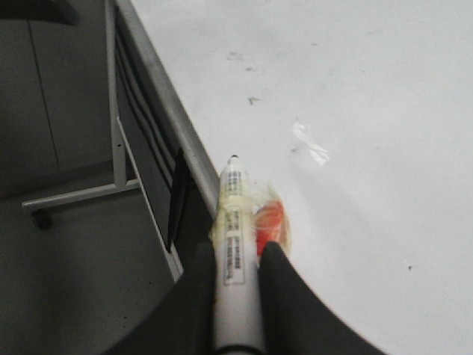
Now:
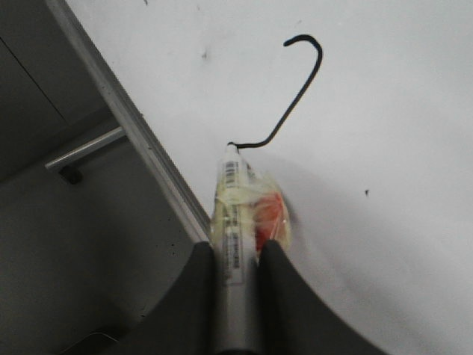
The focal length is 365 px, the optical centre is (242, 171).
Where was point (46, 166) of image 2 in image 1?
[23, 204]
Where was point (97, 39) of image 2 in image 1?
[196, 116]
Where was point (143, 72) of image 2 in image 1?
[233, 148]
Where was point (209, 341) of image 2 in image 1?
on the gripper
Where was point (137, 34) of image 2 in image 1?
[237, 122]
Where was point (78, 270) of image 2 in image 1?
[16, 320]
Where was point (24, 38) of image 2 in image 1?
[60, 86]
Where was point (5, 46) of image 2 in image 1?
[40, 88]
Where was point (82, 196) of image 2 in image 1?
[47, 243]
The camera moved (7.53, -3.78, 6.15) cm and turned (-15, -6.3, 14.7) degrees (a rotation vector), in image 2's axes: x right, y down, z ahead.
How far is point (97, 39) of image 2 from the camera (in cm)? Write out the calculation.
Same point in image 1: (196, 116)
Lens distortion: small
Corrected for the turn = (196, 116) rotated by (15, 6.3, -14.7) degrees = (208, 24)
Shift in x = 208 - 97 = 111 px
Pixels from centre = 208 - 242 = -34 px
Depth = (focal length * move right - pixels from centre * move ahead) / shift = (365 * 7.53 - (-34) * 6.15) / 111 = (2748.45 - (-209.1)) / 111 = 2957.55 / 111 = 26.6 cm
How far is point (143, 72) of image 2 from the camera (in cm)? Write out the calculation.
Same point in image 1: (233, 148)
Lens distortion: small
Corrected for the turn = (233, 148) rotated by (15, 6.3, -14.7) degrees = (255, 47)
Shift in x = 255 - 143 = 112 px
Pixels from centre = 255 - 242 = 13 px
Depth = (focal length * move right - pixels from centre * move ahead) / shift = (365 * 7.53 - 13 * 6.15) / 112 = (2748.45 - 79.95) / 112 = 2668.5 / 112 = 23.8 cm
